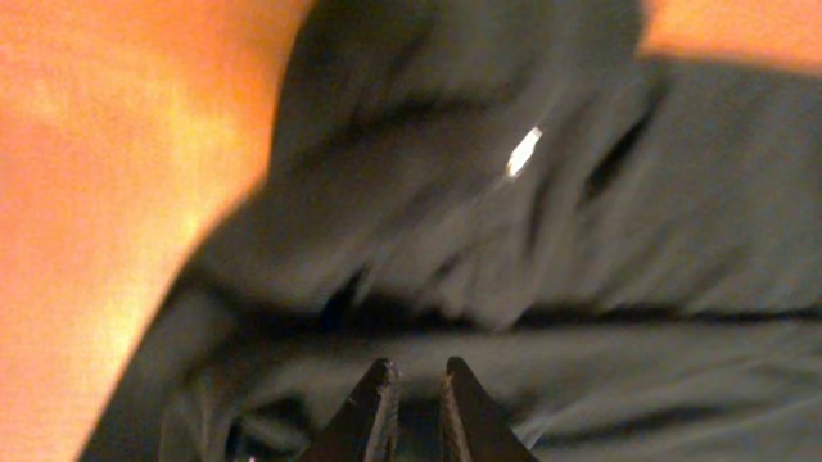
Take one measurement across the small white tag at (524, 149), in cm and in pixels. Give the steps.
Real span ≈ 3.4 cm
Endpoints: (507, 175), (538, 129)
Span in the image = √((538 − 507)² + (175 − 129)²) = 55 px
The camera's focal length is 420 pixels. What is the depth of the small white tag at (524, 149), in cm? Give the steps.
Depth = focal length × real span / span in the image = 420 × 3.4 / 55 = 26.0 cm
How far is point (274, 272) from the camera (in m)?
0.214
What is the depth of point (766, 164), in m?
0.305
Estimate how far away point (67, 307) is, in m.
0.190
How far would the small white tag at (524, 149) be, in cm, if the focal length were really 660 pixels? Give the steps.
Depth = focal length × real span / span in the image = 660 × 3.4 / 55 = 40.8 cm
